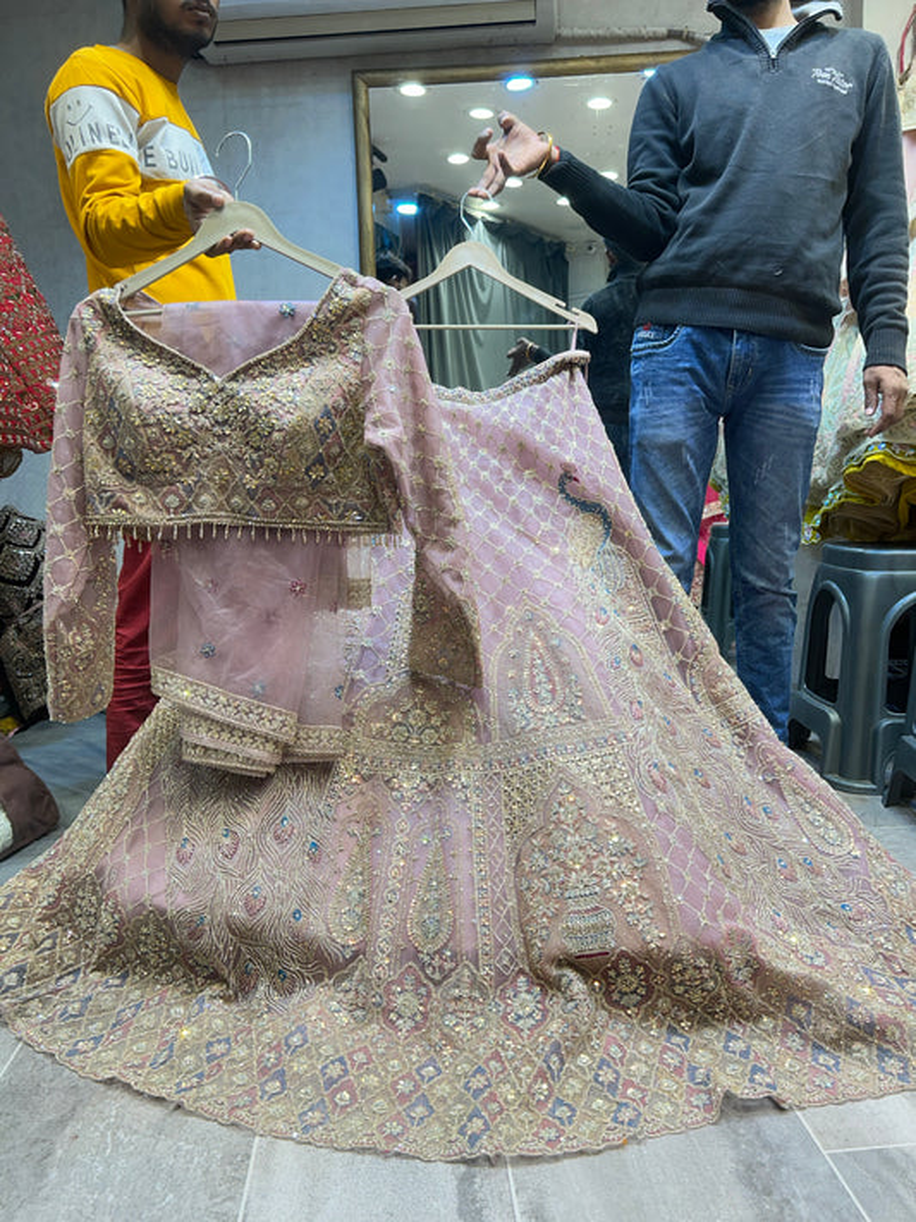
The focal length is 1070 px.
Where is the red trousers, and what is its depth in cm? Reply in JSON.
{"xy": [131, 652], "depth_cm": 198.9}
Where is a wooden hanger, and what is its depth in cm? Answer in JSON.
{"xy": [222, 231], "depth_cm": 154.0}
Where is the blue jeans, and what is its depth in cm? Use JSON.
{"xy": [755, 466], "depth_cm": 198.1}
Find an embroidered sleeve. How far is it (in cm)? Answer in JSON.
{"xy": [76, 552], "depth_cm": 151.6}
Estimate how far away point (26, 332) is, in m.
2.233
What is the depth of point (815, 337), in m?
1.927
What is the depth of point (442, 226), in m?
2.842
